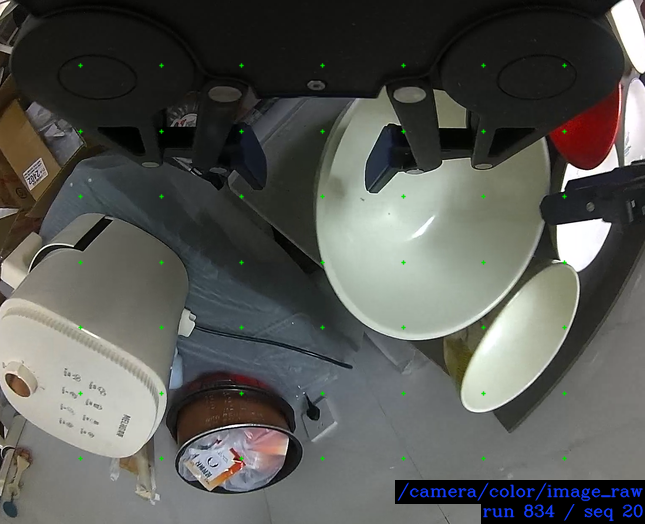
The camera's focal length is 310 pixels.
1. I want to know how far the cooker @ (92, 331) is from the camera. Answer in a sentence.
Along the camera's viewing axis, the cooker @ (92, 331) is 7.5 inches out.
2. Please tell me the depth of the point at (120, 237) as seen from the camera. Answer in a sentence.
The camera is separated from the point at (120, 237) by 12.5 inches.
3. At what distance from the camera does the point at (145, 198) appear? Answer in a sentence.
The estimated depth of the point at (145, 198) from the camera is 15.0 inches.
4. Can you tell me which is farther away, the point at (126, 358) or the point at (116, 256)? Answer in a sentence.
In terms of distance to the camera, between the point at (126, 358) and the point at (116, 256) the larger belongs to the point at (116, 256).
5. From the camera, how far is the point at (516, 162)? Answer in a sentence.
The depth of the point at (516, 162) is 6.3 inches.
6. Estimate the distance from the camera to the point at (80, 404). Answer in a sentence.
Relative to the camera, the point at (80, 404) sits at a depth of 8.0 inches.
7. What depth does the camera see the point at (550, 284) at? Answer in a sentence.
From the lens, the point at (550, 284) is about 9.0 inches away.
